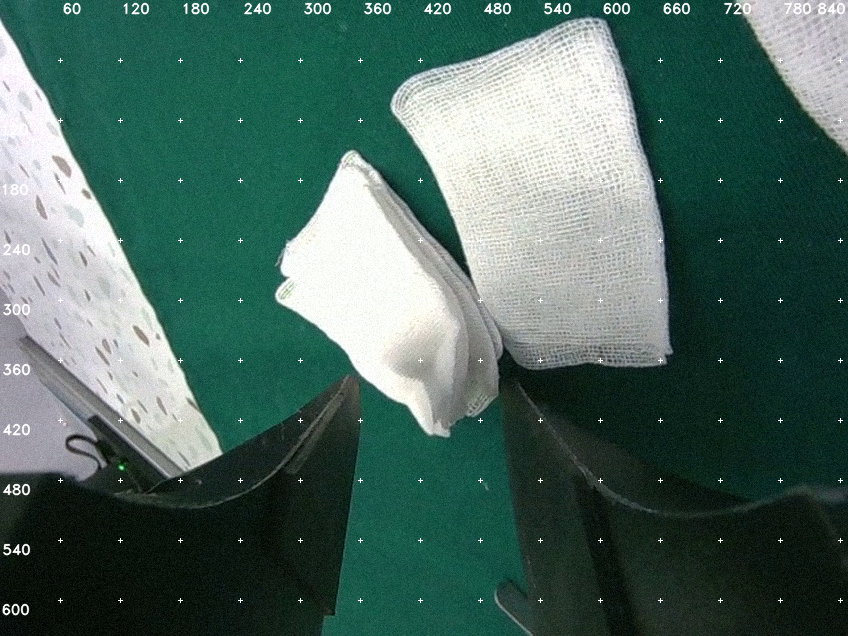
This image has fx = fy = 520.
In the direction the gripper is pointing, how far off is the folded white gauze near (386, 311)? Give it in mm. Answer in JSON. {"answer_mm": 8}
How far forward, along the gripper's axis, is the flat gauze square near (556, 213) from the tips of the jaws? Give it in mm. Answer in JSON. {"answer_mm": 6}
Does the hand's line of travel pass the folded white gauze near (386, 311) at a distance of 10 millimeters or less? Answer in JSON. {"answer": false}
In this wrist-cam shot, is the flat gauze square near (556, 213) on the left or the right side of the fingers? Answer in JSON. {"answer": "right"}
